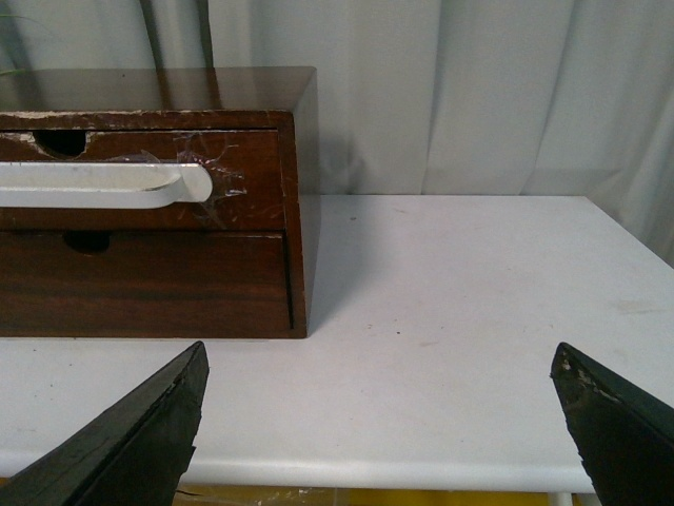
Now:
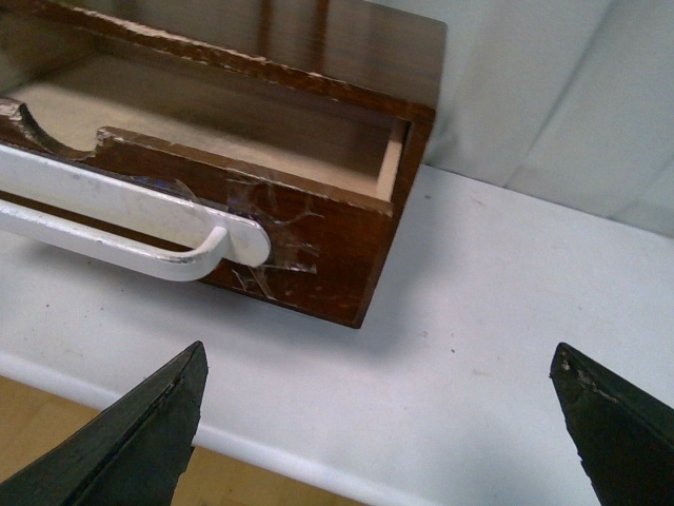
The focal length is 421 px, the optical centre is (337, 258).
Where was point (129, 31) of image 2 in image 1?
[21, 118]
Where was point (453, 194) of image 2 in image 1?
[376, 211]
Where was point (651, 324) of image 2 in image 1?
[576, 265]
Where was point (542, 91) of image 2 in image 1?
[418, 101]
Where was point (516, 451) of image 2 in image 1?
[474, 398]
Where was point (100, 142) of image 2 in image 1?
moved
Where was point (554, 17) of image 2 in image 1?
[403, 41]
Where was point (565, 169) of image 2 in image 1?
[464, 161]
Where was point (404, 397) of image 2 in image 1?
[359, 382]
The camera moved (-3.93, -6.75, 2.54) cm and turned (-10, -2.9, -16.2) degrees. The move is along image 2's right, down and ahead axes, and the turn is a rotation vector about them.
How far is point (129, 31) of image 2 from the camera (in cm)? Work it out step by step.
In image 1: (21, 118)
Lens distortion: small
Without the rotation = (21, 118) rotated by (10, 2.9, 16.2) degrees = (89, -50)
Shift in y = -50 − 31 = -81 px
Pixels from centre = -50 − 258 = -308 px
Depth = (focal length × move down − pixels from centre × move ahead) / shift = (421 × (-6.75) − (-308) × 2.54) / (-81) = (-2841.75 − (-782.32)) / (-81) = -2059.43 / (-81) = 25.4 cm
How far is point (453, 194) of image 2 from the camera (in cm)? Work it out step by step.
In image 1: (376, 211)
Lens distortion: small
Without the rotation = (376, 211) rotated by (10, 2.9, 16.2) degrees = (422, 151)
Shift in y = 151 − 194 = -43 px
Pixels from centre = 151 − 258 = -107 px
Depth = (focal length × move down − pixels from centre × move ahead) / shift = (421 × (-6.75) − (-107) × 2.54) / (-43) = (-2841.75 − (-271.78)) / (-43) = -2569.97 / (-43) = 59.8 cm
